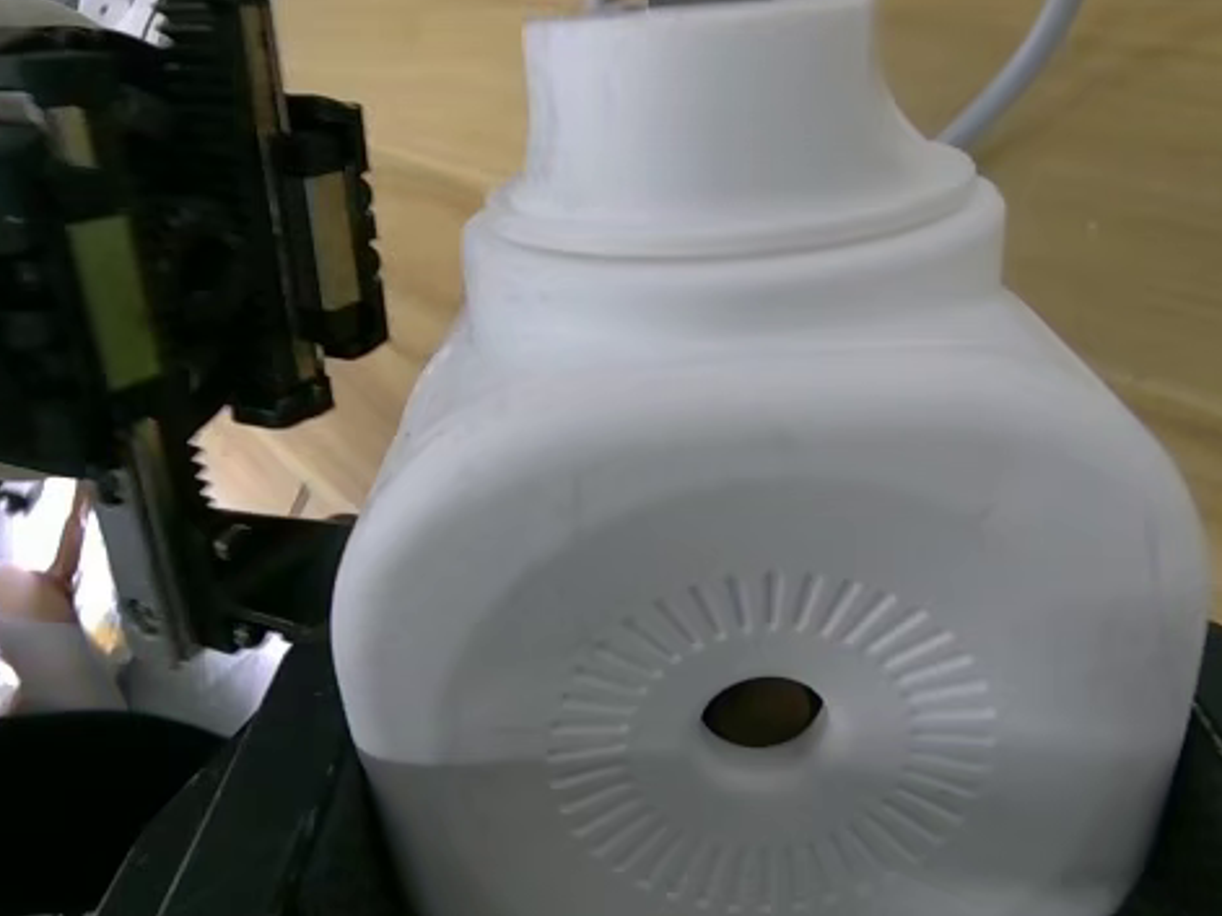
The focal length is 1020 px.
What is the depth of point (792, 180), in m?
0.06
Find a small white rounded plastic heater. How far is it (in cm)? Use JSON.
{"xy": [769, 595], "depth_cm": 6.3}
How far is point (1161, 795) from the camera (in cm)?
7.0
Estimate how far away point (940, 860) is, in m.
0.07
